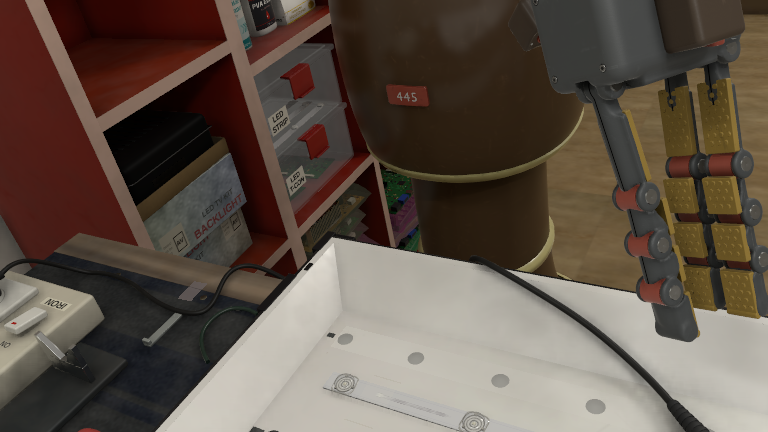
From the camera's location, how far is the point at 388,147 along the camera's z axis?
98.7 centimetres

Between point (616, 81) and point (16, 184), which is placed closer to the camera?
point (616, 81)

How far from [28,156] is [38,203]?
103 millimetres

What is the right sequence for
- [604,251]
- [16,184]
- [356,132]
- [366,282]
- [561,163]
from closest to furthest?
[366,282], [16,184], [356,132], [604,251], [561,163]

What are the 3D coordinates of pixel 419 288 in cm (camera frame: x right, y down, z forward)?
(3.1, 6.3, 58.0)

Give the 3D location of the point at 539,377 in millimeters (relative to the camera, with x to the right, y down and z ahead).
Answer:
(115, 120, 499)

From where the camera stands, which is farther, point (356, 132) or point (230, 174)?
point (356, 132)

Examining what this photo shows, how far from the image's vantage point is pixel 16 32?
86.6cm

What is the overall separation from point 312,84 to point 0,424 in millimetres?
927

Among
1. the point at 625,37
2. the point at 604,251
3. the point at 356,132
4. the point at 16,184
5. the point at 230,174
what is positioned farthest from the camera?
the point at 604,251

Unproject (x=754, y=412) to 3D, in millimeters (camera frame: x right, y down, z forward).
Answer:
(245, 130, 444)

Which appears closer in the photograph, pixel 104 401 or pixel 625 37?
pixel 625 37

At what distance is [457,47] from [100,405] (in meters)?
0.565

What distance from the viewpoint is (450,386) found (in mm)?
507

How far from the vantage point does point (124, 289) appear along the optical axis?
769 mm

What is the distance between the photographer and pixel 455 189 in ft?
3.465

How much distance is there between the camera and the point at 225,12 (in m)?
1.114

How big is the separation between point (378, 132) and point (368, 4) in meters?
0.193

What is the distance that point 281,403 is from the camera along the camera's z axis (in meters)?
0.521

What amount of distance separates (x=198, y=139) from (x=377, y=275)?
680 mm

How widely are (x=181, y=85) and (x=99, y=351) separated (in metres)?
0.694

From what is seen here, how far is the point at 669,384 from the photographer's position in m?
0.472

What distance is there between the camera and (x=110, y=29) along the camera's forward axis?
1253 millimetres
